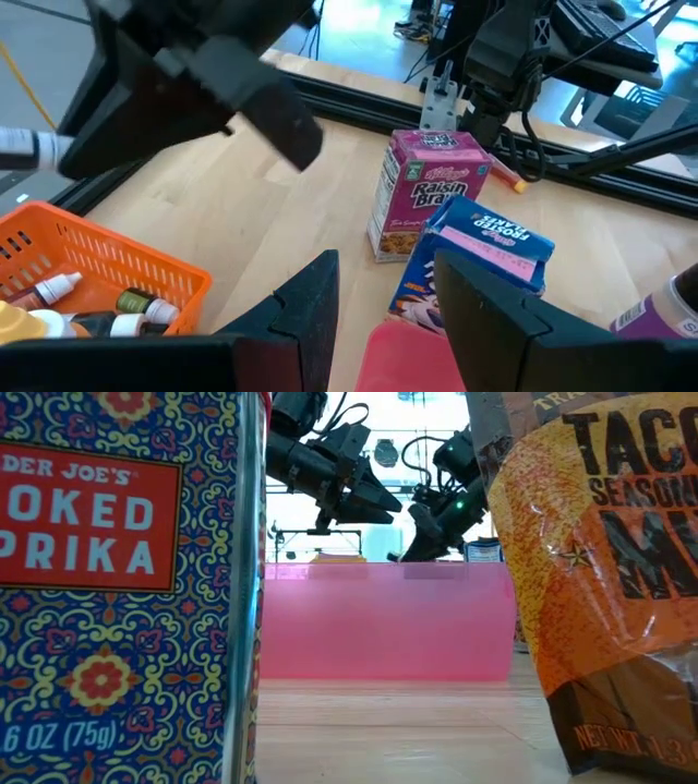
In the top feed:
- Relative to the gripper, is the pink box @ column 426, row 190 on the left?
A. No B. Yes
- A.
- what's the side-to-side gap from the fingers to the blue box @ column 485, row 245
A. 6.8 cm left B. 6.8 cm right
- B.
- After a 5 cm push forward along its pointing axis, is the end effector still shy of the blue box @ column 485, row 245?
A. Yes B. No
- A.
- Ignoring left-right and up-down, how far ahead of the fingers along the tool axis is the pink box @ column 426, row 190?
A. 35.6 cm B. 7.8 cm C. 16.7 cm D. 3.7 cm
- C.
